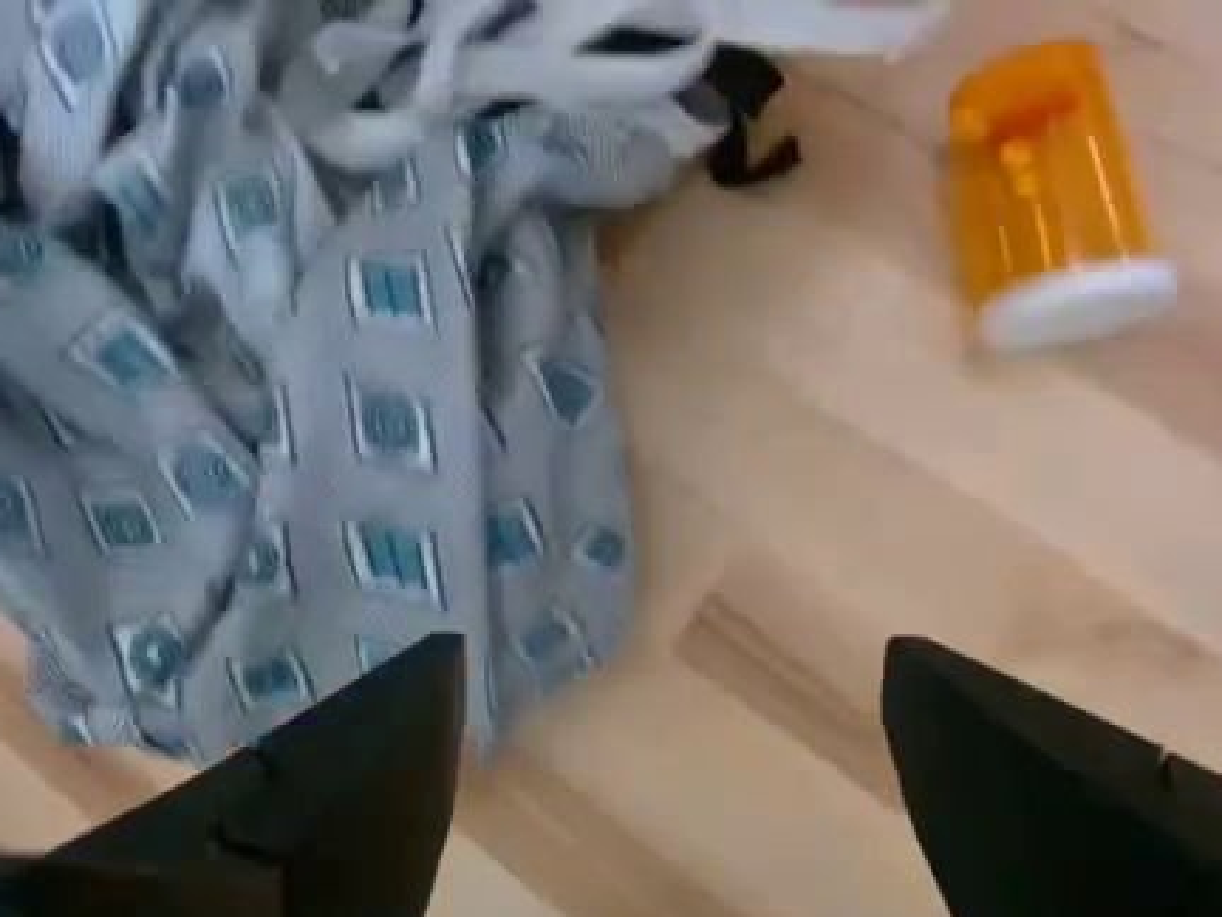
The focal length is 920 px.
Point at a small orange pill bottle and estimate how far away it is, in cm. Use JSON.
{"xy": [1050, 196], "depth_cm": 23.1}
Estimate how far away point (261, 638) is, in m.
0.189
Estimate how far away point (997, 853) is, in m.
0.081
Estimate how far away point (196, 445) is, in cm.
18.5
